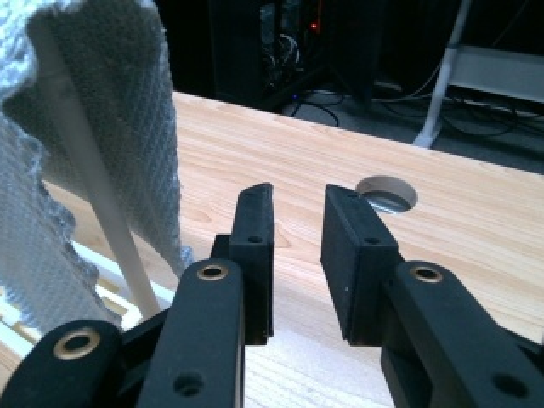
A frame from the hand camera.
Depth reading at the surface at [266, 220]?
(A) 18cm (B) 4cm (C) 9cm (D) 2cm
(C) 9cm
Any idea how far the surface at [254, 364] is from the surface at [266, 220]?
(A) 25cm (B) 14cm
(B) 14cm
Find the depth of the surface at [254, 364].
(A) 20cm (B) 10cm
(A) 20cm
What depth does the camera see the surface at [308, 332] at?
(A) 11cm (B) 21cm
(B) 21cm
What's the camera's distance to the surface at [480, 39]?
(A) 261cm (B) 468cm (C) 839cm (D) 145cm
(D) 145cm
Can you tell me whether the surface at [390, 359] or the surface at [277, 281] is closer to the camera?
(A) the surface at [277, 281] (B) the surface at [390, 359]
(B) the surface at [390, 359]
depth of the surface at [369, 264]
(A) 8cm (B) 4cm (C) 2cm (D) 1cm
(A) 8cm
